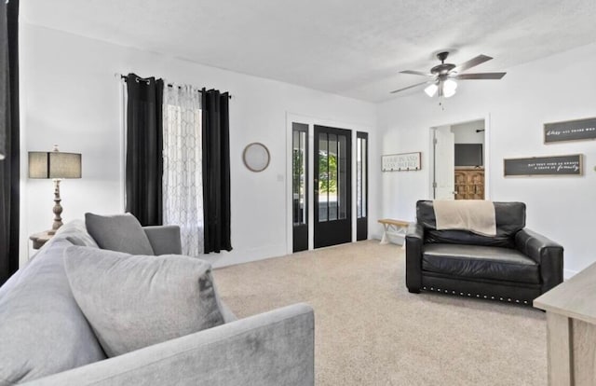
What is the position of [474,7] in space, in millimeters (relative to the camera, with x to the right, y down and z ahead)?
(1490, -1561, 2562)

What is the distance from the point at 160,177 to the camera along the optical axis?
11.1ft

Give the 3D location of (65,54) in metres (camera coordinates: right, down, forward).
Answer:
(-2.30, -1.37, 3.01)

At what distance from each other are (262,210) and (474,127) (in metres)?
5.41

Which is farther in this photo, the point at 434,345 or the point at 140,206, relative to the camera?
the point at 140,206

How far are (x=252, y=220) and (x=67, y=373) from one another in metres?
3.64

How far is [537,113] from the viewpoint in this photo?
3.70 m

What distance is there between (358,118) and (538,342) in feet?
13.8

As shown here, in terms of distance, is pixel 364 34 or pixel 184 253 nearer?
pixel 364 34

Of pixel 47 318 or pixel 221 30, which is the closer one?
pixel 47 318

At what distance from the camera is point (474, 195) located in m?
6.29

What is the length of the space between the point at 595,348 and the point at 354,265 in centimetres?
288

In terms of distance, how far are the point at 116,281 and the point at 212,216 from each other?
9.69ft

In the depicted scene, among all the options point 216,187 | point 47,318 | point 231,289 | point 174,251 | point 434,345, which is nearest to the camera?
point 47,318

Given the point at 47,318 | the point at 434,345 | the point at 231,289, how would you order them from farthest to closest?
the point at 231,289 > the point at 434,345 > the point at 47,318

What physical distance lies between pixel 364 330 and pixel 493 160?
320 cm

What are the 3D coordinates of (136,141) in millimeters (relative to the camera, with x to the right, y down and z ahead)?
(-1725, -552, 3240)

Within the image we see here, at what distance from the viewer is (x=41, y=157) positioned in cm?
247

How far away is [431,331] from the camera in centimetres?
222

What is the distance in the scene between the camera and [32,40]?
286 centimetres

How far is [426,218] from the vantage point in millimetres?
3463

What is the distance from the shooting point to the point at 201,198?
3.76 m

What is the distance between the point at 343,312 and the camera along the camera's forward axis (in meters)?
2.55
